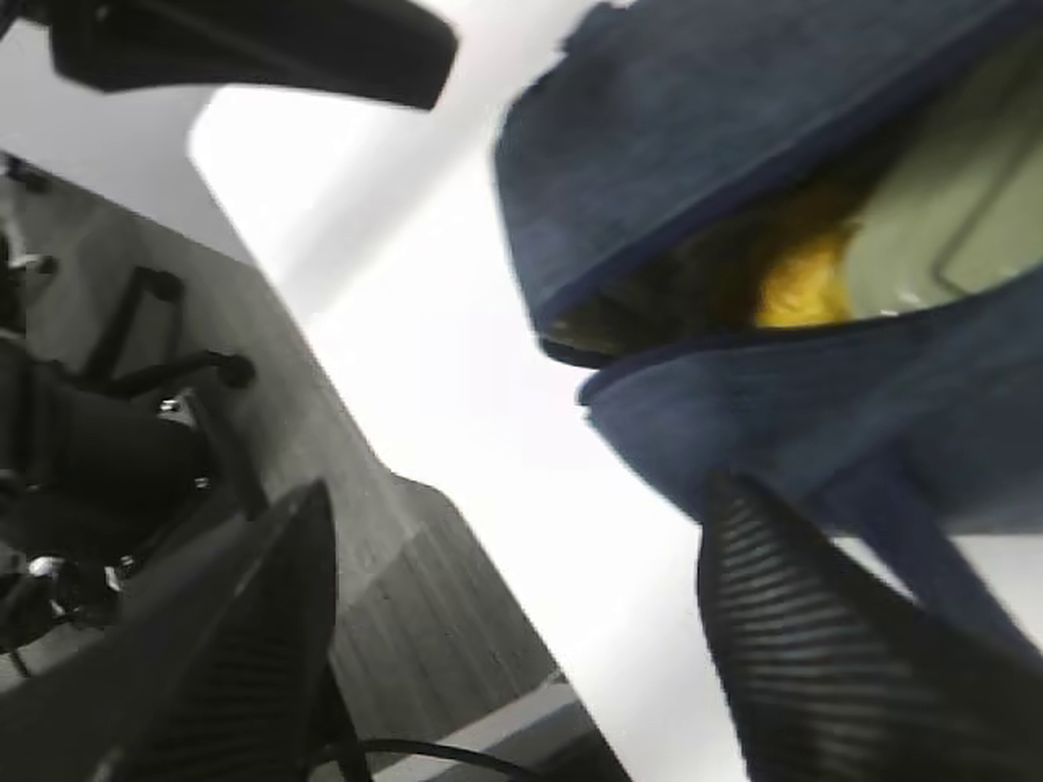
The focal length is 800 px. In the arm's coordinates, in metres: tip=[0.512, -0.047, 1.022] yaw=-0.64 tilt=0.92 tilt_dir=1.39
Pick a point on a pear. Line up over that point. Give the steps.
Pear: at (802, 277)
Spot straight below the gripper: (824, 613)
Error right in the image: about 0.025 m, after correcting for the viewing angle (in raw pixels, the point is left of the landing spot)
Error up in the image: about 0.104 m
Image right, in the arm's axes = (cos(yaw), sin(yaw)) = (cos(-0.64), sin(-0.64)) = (0.802, -0.597)
Image up, in the arm's axes = (-sin(yaw), cos(yaw)) = (0.597, 0.802)
Move = error right * image right + error up * image up = 0.025 * (0.802, -0.597) + 0.104 * (0.597, 0.802) = (0.082, 0.068) m
Goal = tip + move = (0.512, -0.047) + (0.082, 0.068) = (0.594, 0.021) m
Distance to move = sqrt(0.082^2 + 0.068^2) = 0.107 m
Lined up before the move (within 0.02 m)? 0.107 >= 0.02, so no
